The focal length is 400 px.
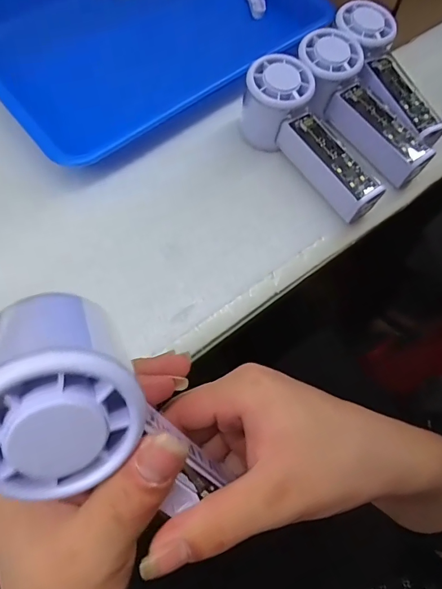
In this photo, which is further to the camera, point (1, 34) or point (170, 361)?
point (1, 34)

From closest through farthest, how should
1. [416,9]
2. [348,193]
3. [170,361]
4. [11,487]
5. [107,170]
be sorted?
1. [11,487]
2. [170,361]
3. [348,193]
4. [107,170]
5. [416,9]

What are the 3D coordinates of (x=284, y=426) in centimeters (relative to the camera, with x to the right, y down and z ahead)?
(3.1, 6.4, 19.1)

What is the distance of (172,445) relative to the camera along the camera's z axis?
0.14 m

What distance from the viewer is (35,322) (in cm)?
15.5

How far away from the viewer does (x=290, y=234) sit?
33.5 cm

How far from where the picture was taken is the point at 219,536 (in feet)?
0.55

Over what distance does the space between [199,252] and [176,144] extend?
11.6cm

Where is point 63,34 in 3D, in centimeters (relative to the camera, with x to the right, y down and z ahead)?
(-18.0, -29.9, 45.5)

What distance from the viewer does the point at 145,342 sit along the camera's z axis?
29.0cm

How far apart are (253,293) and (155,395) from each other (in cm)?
14.6

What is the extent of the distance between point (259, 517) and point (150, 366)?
8.4 centimetres

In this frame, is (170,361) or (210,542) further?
(170,361)

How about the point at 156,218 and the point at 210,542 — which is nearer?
the point at 210,542

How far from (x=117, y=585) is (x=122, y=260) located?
218 millimetres

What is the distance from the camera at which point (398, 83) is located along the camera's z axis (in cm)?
37.0

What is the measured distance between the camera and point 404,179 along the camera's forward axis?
34.8cm

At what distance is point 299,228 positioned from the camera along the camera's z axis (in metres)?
0.34

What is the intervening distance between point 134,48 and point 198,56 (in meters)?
0.08

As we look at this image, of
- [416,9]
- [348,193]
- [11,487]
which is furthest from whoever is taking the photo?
[416,9]

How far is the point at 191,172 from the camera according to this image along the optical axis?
368 mm

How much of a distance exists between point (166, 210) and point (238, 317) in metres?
0.12

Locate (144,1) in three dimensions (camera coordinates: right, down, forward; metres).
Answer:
(-0.089, -0.342, 0.463)
